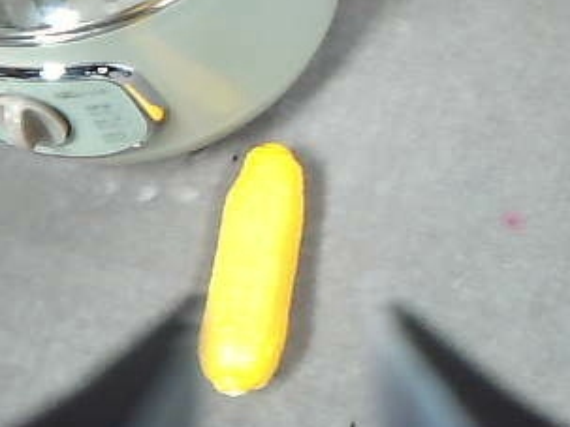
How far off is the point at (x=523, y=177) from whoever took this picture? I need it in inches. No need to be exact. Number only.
18
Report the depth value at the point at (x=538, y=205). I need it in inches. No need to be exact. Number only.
17
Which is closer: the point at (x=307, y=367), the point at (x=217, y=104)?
point at (x=307, y=367)
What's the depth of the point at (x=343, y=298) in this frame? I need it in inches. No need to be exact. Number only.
17
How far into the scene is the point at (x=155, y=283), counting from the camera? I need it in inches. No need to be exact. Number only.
18
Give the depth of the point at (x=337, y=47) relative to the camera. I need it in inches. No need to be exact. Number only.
20
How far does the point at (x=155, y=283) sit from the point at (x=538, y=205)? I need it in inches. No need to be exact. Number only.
8
